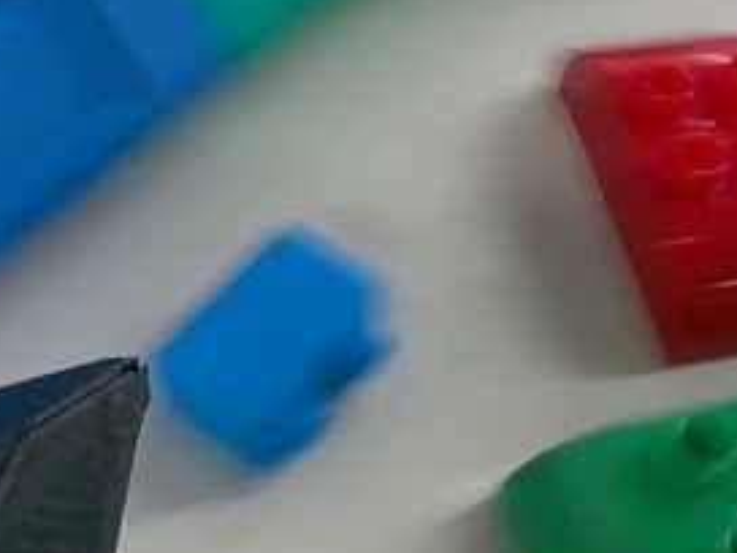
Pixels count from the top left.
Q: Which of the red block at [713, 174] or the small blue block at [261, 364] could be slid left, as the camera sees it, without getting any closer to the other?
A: The small blue block
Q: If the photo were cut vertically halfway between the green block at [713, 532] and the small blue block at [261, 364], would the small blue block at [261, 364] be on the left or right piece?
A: Left
